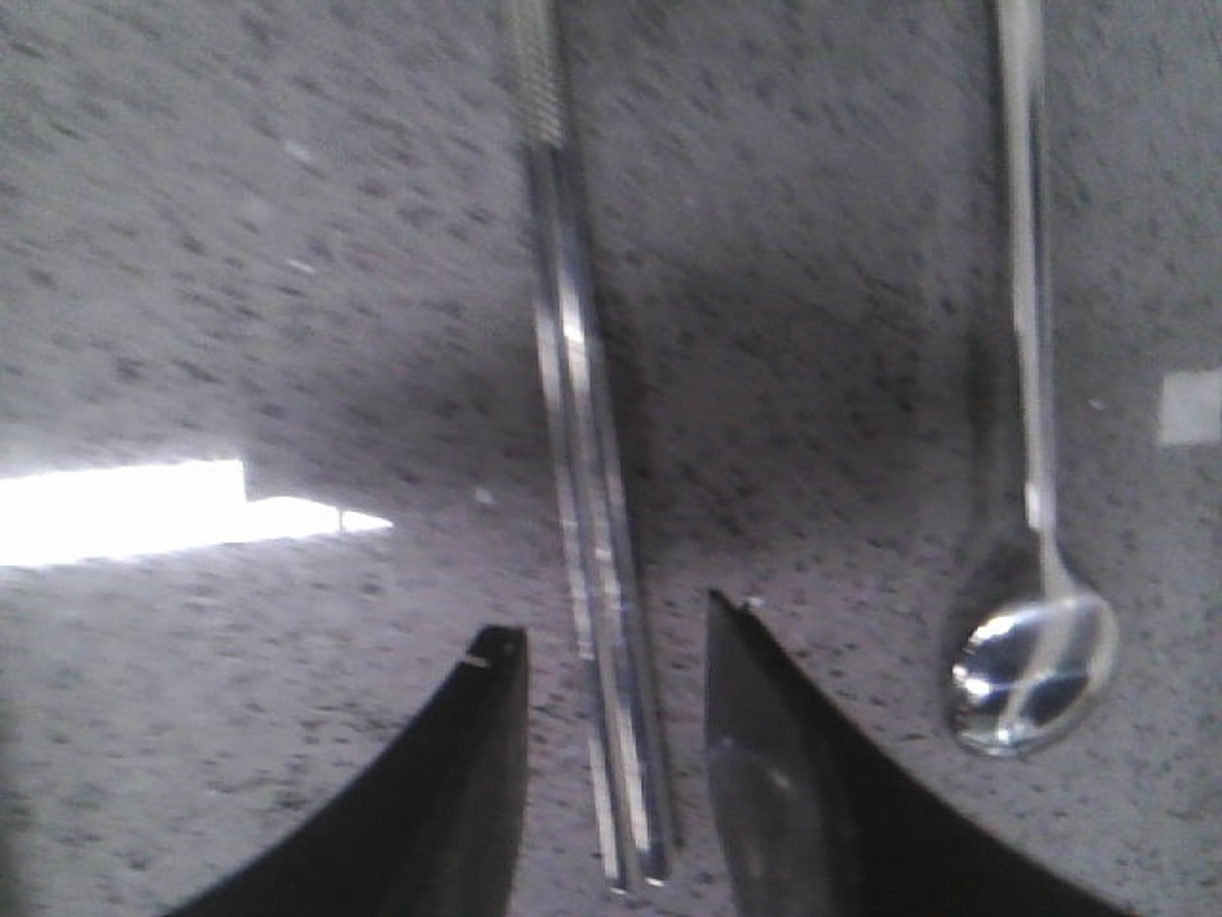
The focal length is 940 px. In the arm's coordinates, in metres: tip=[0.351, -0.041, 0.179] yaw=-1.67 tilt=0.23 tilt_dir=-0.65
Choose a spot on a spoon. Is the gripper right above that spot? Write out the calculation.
Spoon: at (1033, 667)
Spot straight below the gripper: (583, 546)
Error right in the picture ≈ 0.093 m
Error up in the picture ≈ -0.031 m
Picture right, in the arm's axes = (cos(yaw), sin(yaw)) = (cos(-1.67), sin(-1.67)) = (-0.099, -0.995)
Picture up, in the arm's axes = (-sin(yaw), cos(yaw)) = (0.995, -0.099)
Move = error right × picture right + error up × picture up = 0.093 × (-0.099, -0.995) + (-0.031) × (0.995, -0.099) = (-0.040, -0.089) m
Target = tip + move = (0.351, -0.041) + (-0.040, -0.089) = (0.311, -0.130) m
Distance to move = √((-0.040)² + (-0.089)²) = 0.098 m
Lined up (within 0.02 m)? 0.098 ≥ 0.02, so no
